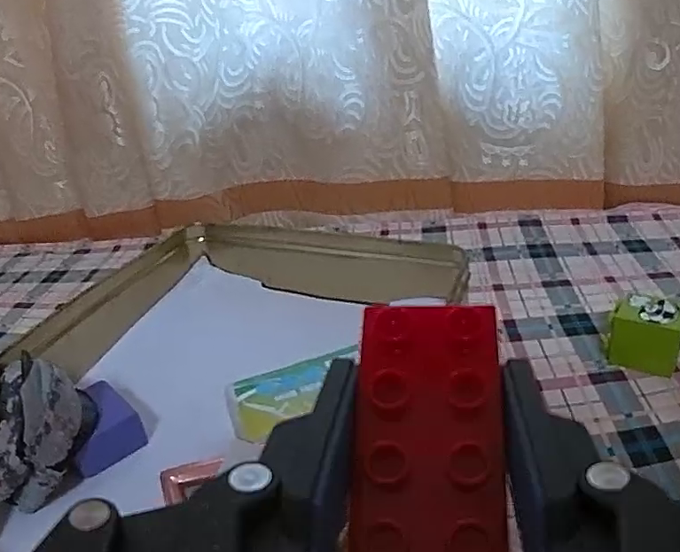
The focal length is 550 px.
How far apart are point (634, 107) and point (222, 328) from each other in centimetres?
39.7

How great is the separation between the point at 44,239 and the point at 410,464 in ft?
1.793

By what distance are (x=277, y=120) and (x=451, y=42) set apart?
17.1cm

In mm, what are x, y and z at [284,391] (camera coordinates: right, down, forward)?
(-25, 50, 232)

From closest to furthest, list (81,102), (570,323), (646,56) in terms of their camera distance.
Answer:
(570,323)
(646,56)
(81,102)

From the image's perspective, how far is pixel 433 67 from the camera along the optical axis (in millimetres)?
423

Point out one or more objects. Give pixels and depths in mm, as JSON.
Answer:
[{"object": "grey stone", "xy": [35, 419], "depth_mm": 191}, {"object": "card", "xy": [284, 399], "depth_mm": 227}, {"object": "red studded brick", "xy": [431, 439], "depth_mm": 102}, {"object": "purple block", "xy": [117, 415], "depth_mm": 233}, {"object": "gold tin", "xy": [337, 252], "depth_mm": 336}]

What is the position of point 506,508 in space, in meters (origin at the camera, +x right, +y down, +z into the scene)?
(0.030, 0.045, 0.094)

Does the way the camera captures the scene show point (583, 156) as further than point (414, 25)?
Yes

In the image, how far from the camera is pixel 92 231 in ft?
1.691

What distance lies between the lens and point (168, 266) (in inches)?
13.77

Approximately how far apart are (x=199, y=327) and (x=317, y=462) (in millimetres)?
255

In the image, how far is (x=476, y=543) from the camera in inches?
3.58

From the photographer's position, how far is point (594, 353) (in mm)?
280

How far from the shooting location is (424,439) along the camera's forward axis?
0.103 metres

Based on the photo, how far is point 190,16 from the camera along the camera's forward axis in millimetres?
419

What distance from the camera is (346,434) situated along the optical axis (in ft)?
0.324

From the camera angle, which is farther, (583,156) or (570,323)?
(583,156)
